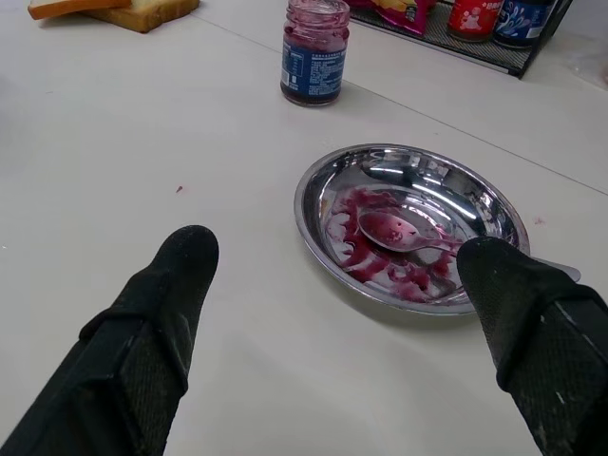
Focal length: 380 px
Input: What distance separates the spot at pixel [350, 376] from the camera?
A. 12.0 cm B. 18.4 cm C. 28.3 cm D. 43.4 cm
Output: B.
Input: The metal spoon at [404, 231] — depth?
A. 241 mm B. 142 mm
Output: A.
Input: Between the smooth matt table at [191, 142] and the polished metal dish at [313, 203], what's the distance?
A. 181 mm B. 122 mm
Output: B.
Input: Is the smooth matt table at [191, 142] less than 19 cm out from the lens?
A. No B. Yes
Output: A.
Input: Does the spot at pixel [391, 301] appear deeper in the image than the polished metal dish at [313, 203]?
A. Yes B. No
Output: B.
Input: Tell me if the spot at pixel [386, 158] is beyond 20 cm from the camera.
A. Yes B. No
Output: A.
